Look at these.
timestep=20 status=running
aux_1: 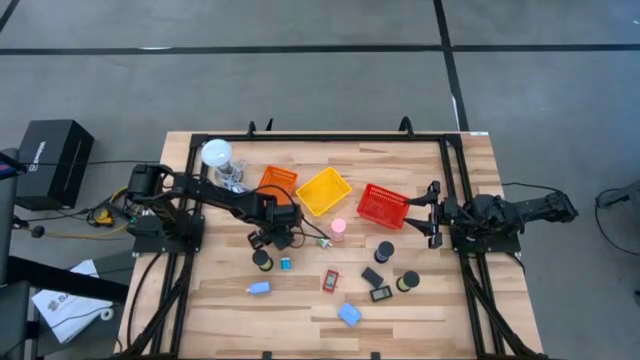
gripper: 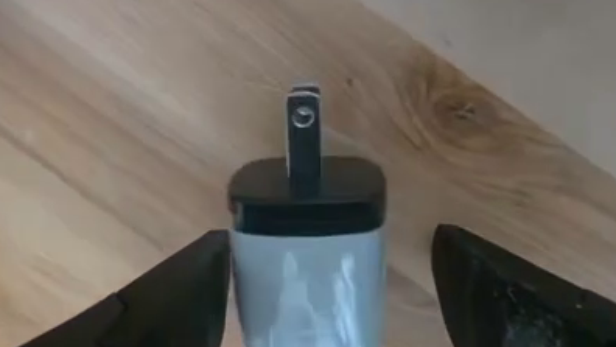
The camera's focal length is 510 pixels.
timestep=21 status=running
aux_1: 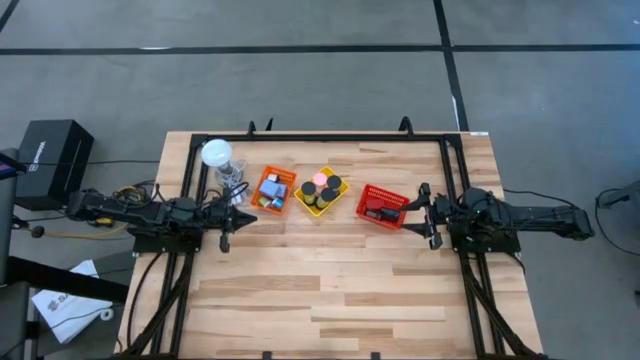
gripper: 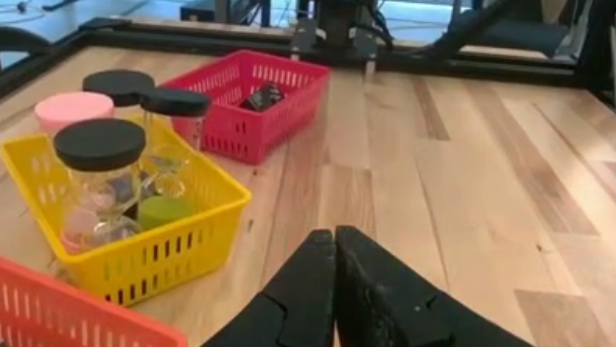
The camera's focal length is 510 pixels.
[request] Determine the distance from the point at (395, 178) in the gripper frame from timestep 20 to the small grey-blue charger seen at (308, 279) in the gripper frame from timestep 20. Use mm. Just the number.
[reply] 31
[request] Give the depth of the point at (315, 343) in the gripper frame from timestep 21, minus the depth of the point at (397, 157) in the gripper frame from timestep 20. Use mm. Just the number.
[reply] -51
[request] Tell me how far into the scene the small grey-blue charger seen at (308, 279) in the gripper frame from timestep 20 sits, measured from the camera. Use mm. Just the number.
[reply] 97
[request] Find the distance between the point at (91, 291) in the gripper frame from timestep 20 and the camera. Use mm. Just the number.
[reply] 135
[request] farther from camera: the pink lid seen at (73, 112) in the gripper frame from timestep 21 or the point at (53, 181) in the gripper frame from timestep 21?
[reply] point at (53, 181) in the gripper frame from timestep 21
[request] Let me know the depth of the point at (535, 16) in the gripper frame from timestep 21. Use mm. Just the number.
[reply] 2541
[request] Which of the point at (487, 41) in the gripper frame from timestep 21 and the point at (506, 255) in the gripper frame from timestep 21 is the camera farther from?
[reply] point at (487, 41) in the gripper frame from timestep 21
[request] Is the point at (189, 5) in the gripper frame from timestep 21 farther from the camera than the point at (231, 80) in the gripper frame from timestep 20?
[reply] Yes
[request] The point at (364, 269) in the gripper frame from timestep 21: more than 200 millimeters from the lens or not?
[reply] No
